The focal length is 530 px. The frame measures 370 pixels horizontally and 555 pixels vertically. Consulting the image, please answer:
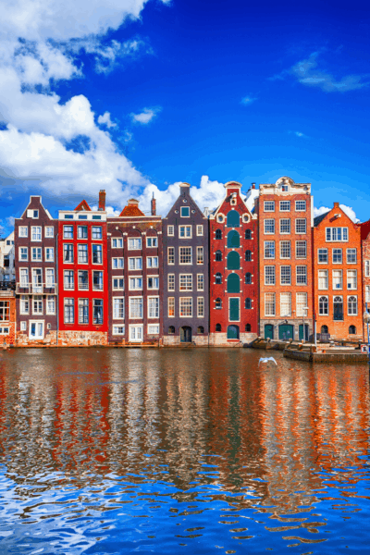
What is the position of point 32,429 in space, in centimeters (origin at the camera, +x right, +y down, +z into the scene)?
(-624, 624, 2169)

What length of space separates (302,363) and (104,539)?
146ft

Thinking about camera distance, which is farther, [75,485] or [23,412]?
[23,412]

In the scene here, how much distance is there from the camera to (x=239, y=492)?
46.8ft

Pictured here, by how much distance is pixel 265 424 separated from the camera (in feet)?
75.4

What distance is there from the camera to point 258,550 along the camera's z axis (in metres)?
11.0

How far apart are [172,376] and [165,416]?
54.4 feet

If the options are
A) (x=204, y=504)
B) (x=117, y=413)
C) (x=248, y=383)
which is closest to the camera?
(x=204, y=504)

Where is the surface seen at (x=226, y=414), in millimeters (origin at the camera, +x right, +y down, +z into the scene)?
(1954, 6520, 25109)

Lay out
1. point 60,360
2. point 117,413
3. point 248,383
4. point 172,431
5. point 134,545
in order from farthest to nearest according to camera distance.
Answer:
point 60,360, point 248,383, point 117,413, point 172,431, point 134,545

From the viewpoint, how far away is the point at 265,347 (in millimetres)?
76188

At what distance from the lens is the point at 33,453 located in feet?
59.3

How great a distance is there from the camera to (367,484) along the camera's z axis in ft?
48.9

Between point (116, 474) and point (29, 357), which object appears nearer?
point (116, 474)

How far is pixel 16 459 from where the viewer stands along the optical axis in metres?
17.4

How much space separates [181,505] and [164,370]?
33093mm

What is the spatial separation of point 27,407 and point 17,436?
21.5 ft

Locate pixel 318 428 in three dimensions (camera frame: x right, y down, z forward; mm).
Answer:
(5570, 6303, 22047)

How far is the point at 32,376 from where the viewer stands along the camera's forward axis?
135 ft

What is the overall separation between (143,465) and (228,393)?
632 inches

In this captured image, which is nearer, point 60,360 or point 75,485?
point 75,485

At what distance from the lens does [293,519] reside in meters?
12.5

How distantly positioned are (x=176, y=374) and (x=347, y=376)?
44.4ft
